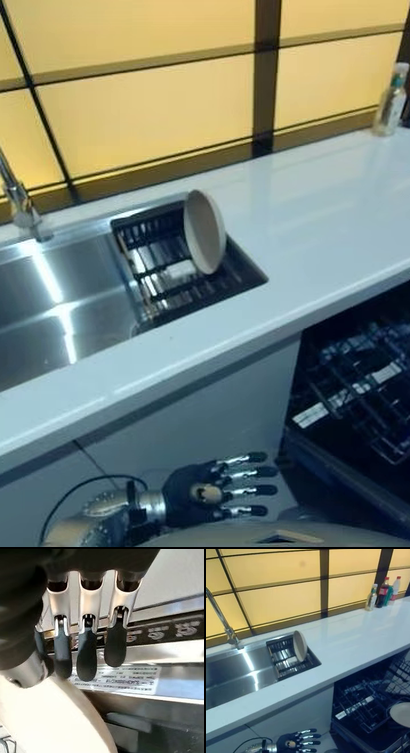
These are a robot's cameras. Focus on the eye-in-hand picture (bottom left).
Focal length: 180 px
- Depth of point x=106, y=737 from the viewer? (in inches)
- ~6in
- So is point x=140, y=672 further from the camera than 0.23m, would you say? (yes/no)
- No
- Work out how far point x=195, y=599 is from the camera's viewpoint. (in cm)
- ~17cm
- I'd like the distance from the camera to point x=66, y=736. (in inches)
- ~9in
